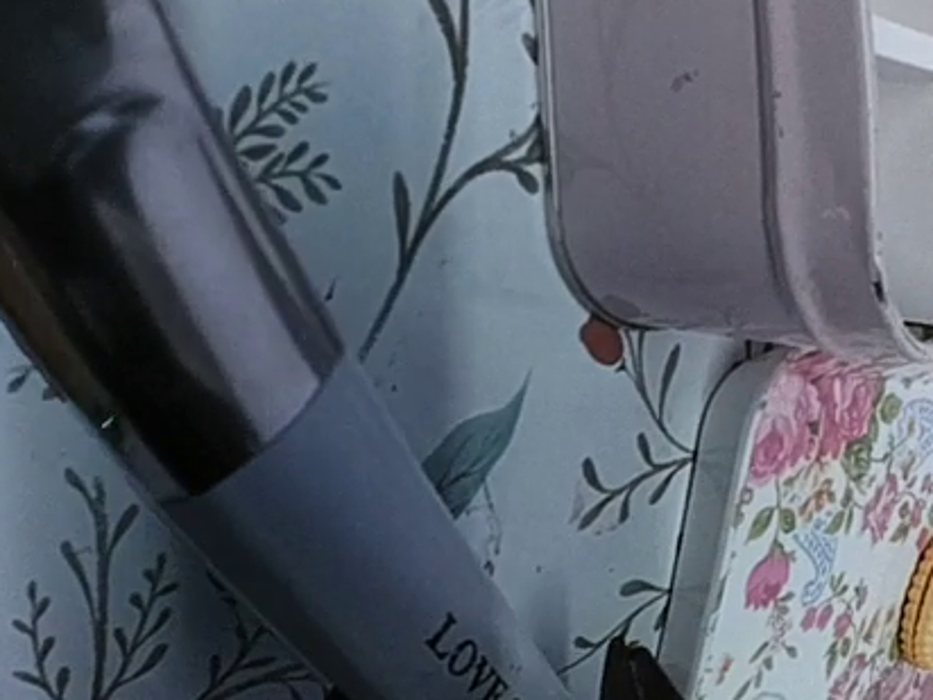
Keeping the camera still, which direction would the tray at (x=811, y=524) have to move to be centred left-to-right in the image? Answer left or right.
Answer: Left
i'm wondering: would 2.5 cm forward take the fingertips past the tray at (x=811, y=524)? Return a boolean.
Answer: False
